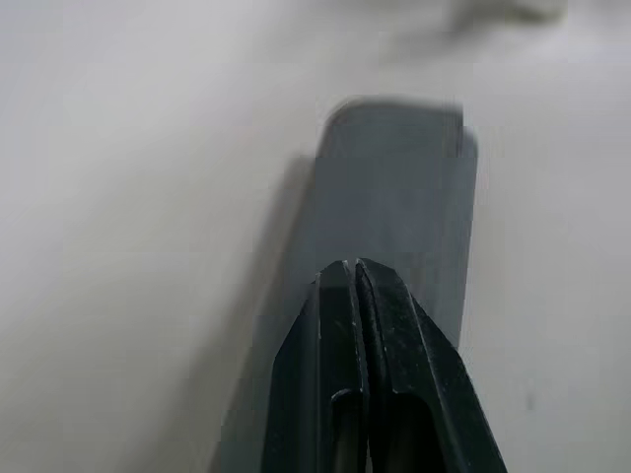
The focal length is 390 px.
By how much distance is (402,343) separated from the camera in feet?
0.207

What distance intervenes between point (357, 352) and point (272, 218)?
92mm

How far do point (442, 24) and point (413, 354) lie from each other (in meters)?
0.215

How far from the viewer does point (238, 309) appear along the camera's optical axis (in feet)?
0.444

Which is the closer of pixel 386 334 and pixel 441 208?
pixel 386 334

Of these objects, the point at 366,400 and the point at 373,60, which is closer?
the point at 366,400

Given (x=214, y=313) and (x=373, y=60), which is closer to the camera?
(x=214, y=313)

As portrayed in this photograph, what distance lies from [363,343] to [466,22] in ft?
0.722

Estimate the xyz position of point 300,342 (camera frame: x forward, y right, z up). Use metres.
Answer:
(0.067, -0.003, -0.018)

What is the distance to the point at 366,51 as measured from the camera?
20.6 cm

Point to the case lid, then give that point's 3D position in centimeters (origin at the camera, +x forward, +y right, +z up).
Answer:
[394,188], at (12.1, 2.4, 1.6)

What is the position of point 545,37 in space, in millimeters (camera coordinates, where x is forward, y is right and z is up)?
(208, 124, 109)

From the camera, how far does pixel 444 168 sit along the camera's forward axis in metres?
0.127

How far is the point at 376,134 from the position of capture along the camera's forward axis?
0.130 metres

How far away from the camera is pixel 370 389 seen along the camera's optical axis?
61 millimetres

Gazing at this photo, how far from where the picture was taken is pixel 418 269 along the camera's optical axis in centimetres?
10.9

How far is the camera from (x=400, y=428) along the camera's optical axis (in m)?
0.059
